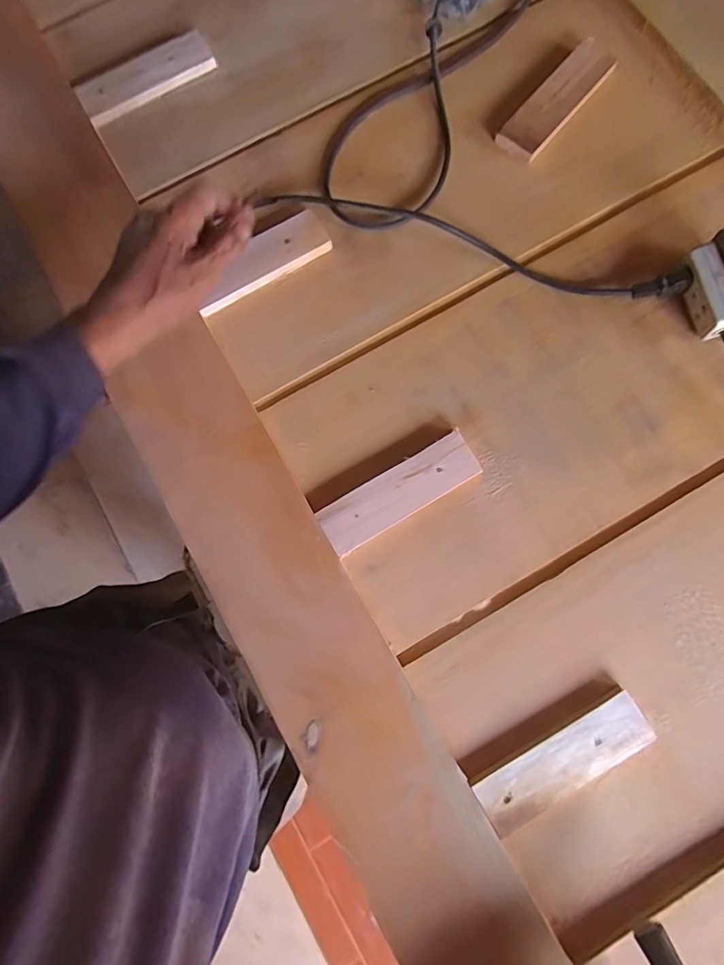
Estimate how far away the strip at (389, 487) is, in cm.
45.1
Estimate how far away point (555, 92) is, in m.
0.52
